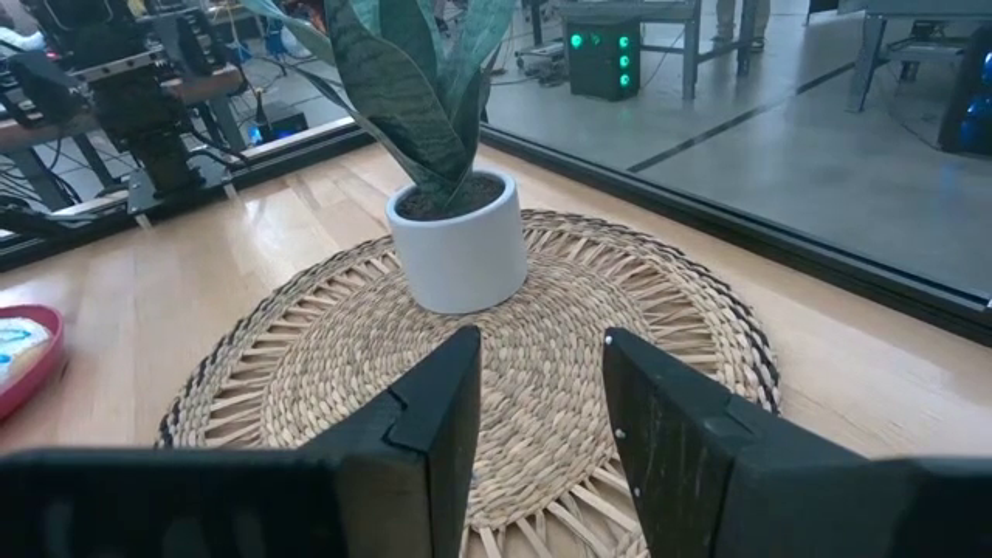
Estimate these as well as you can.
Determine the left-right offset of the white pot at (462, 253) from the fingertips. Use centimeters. left by 3.3 cm
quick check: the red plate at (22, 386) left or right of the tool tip left
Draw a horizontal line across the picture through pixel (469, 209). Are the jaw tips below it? yes
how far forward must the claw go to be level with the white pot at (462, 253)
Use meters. roughly 0.228 m
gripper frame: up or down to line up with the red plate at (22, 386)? down
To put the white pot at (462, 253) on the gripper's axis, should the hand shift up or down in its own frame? down
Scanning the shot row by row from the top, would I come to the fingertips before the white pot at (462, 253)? no
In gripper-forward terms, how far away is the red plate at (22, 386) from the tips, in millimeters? roughly 209 mm
